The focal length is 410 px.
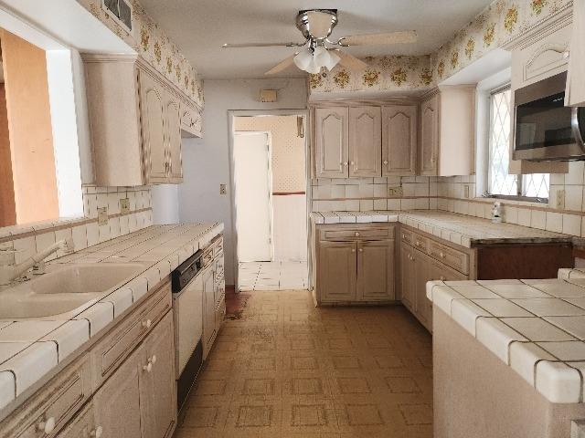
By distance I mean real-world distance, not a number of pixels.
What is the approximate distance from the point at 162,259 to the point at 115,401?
2.55 ft

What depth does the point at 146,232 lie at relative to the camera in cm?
307

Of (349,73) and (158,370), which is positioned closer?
(158,370)

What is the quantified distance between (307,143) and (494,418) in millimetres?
3559

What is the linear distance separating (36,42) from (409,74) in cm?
302

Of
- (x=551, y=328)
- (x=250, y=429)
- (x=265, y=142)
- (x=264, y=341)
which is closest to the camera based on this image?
(x=551, y=328)

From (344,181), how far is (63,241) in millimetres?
3201

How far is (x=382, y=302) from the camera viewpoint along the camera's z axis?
4.02 metres

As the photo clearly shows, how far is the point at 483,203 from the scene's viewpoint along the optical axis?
3.46 m

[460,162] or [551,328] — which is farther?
[460,162]

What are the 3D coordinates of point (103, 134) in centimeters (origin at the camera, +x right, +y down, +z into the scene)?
(-117, -52, 254)

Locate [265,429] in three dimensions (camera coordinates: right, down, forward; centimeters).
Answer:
(-14, 109, 212)

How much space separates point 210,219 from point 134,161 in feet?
6.96

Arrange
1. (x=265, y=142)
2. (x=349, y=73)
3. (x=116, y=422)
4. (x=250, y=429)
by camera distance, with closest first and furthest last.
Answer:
1. (x=116, y=422)
2. (x=250, y=429)
3. (x=349, y=73)
4. (x=265, y=142)

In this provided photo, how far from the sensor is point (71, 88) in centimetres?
238

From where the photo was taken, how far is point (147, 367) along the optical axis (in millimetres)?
1614

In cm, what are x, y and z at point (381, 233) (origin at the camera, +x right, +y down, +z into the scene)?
(85, 14, 392)

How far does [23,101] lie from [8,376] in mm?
2138

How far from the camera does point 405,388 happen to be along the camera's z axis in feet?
8.16

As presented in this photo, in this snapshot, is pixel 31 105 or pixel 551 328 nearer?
pixel 551 328

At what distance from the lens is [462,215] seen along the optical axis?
3.76m

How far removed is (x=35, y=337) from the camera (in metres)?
1.00

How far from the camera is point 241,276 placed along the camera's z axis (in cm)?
549
